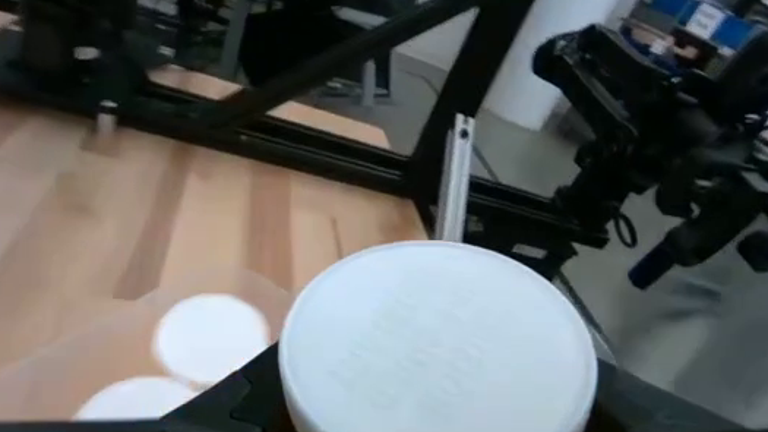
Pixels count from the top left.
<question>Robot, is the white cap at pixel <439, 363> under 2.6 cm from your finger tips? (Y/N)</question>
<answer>N</answer>
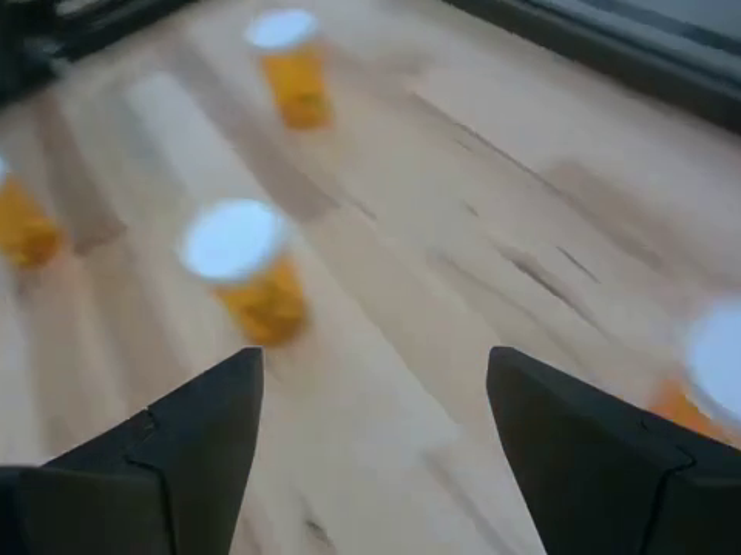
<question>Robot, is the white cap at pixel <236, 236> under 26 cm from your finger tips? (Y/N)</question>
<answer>Y</answer>
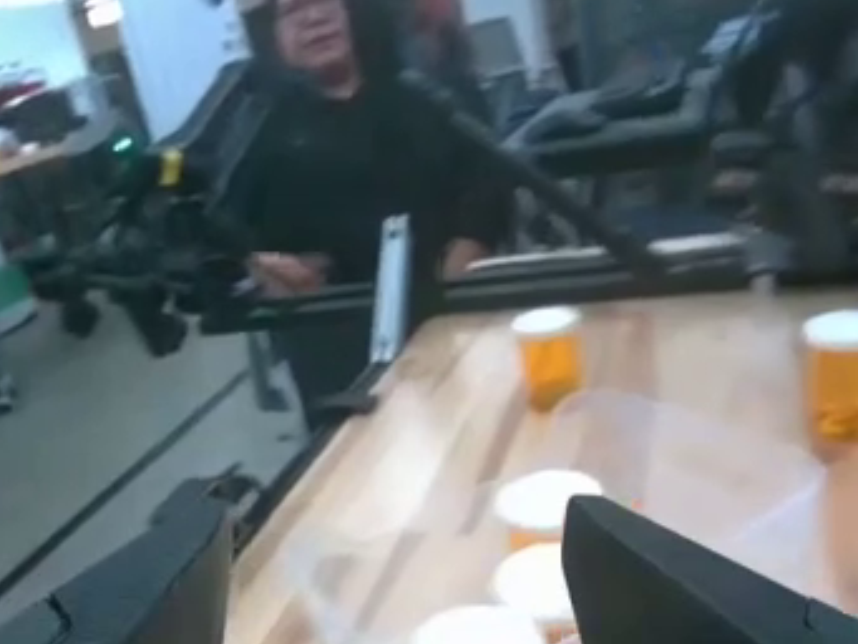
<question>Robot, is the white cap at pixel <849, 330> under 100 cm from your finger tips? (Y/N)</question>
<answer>Y</answer>
